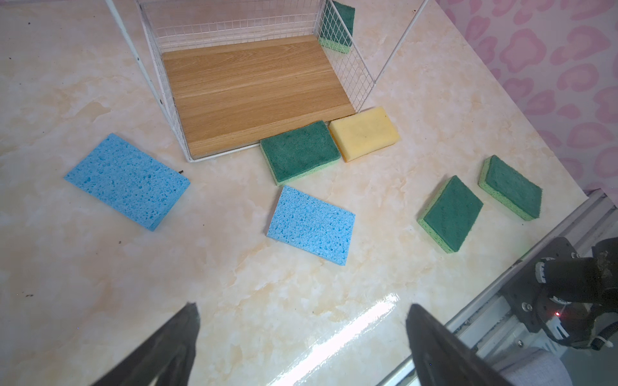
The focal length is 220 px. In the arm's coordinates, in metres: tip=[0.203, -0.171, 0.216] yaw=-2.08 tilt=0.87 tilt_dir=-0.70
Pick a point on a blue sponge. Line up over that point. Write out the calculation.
Blue sponge: pixel (119, 173)
Spot straight below the gripper: (267, 295)
Error right in the image ≈ -0.200 m
Error up in the image ≈ 0.137 m
Image right, in the arm's axes = (cos(yaw), sin(yaw)) = (cos(-2.08), sin(-2.08)) = (-0.487, -0.873)
Image up, in the arm's axes = (-sin(yaw), cos(yaw)) = (0.873, -0.487)
Move = error right * image right + error up * image up = -0.200 * (-0.487, -0.873) + 0.137 * (0.873, -0.487) = (0.217, 0.108) m
Target = tip + move = (0.203, -0.171) + (0.217, 0.108) = (0.420, -0.063) m
Distance to move = sqrt(0.217^2 + 0.108^2) = 0.242 m
Lined up already (within 0.02 m)? 0.242 >= 0.02, so no
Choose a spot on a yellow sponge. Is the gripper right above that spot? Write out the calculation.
Yellow sponge: pixel (365, 132)
Spot straight below the gripper: (267, 295)
Error right in the image ≈ 0.154 m
Error up in the image ≈ 0.247 m
Image right, in the arm's axes = (cos(yaw), sin(yaw)) = (cos(-2.08), sin(-2.08)) = (-0.487, -0.873)
Image up, in the arm's axes = (-sin(yaw), cos(yaw)) = (0.873, -0.487)
Move = error right * image right + error up * image up = 0.154 * (-0.487, -0.873) + 0.247 * (0.873, -0.487) = (0.141, -0.255) m
Target = tip + move = (0.203, -0.171) + (0.141, -0.255) = (0.344, -0.426) m
Distance to move = sqrt(0.141^2 + (-0.255)^2) = 0.291 m
Lined up (within 0.02 m)? 0.291 >= 0.02, so no
